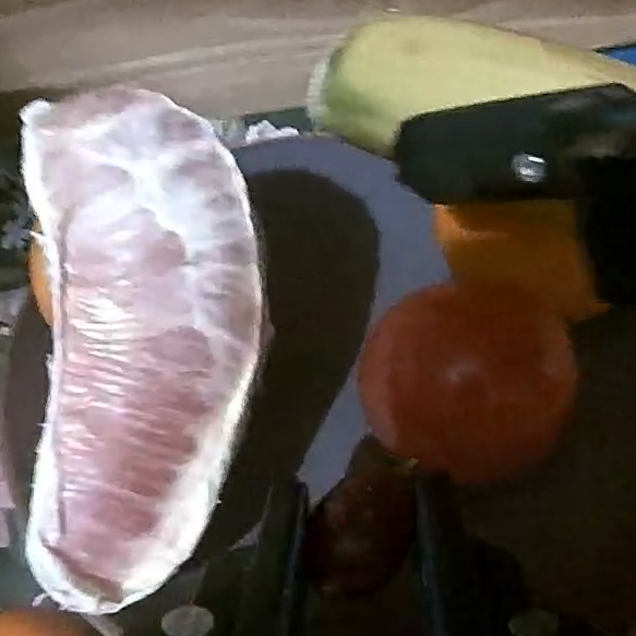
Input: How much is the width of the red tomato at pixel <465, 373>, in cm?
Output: 4.9 cm
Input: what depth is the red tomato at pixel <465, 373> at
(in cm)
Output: 13.7 cm
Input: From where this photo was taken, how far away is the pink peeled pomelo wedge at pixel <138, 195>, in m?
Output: 0.126 m
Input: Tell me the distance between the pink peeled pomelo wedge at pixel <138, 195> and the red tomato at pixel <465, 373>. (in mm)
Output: 75 mm
